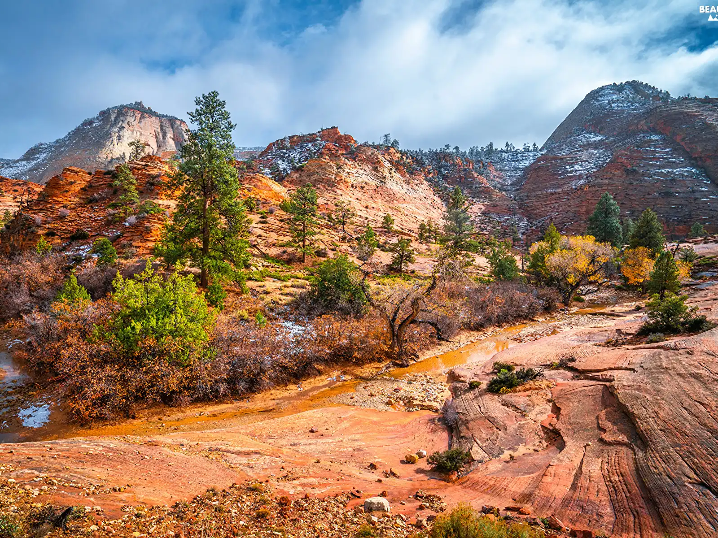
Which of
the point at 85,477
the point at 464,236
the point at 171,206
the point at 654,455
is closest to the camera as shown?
the point at 85,477

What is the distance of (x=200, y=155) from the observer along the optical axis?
17.6 metres

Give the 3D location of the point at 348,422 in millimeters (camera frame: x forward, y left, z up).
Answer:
(10820, 485, -5571)

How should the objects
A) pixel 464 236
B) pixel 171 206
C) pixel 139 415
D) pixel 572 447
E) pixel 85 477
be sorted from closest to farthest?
pixel 85 477 → pixel 572 447 → pixel 139 415 → pixel 171 206 → pixel 464 236

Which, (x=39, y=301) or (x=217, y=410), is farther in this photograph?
(x=39, y=301)

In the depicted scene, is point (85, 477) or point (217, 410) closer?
point (85, 477)

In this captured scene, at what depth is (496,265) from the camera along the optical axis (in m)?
37.4

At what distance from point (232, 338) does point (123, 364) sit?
13.9 ft

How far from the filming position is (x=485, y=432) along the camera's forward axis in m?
9.36

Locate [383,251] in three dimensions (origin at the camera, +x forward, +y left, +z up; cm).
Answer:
(4841, -352, 277)

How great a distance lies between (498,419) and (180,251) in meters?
19.6

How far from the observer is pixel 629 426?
7.39 m

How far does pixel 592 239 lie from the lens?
4189cm

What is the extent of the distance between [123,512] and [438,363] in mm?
16518

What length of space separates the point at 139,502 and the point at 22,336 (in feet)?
68.1

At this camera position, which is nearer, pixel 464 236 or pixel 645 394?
pixel 645 394

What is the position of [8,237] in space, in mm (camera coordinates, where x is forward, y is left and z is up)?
(25822, 34570, 3112)

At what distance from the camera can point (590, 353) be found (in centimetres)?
1361

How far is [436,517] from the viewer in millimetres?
5207

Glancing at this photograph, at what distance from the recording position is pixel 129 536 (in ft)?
11.5

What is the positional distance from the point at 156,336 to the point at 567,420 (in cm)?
1398

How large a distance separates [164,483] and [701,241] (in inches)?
3436

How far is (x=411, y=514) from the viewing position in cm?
545
